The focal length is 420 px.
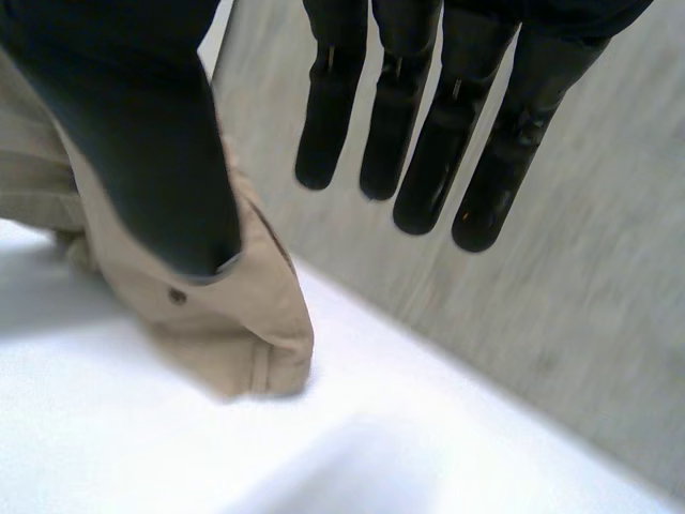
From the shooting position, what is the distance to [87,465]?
0.898 feet

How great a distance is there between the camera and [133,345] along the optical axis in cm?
39.3

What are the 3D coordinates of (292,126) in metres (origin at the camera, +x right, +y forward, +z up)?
(-0.085, 0.775, 0.232)

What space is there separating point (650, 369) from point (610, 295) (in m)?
0.100

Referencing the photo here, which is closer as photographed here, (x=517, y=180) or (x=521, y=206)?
(x=517, y=180)

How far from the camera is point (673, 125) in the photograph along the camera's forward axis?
1.591 feet

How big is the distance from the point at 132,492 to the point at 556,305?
1.721 ft

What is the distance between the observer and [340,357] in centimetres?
52.0

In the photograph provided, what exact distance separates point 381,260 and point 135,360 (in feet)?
1.369

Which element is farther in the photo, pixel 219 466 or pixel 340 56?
pixel 219 466

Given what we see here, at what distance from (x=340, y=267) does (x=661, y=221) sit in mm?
457

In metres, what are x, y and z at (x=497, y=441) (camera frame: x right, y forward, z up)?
(0.182, 0.482, -0.217)

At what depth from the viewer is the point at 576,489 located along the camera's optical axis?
45.5 centimetres

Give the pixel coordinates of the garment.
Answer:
(214, 320)

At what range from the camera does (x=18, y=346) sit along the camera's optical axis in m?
0.342

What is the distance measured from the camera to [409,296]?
26.62 inches

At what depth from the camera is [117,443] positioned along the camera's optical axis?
0.295 m
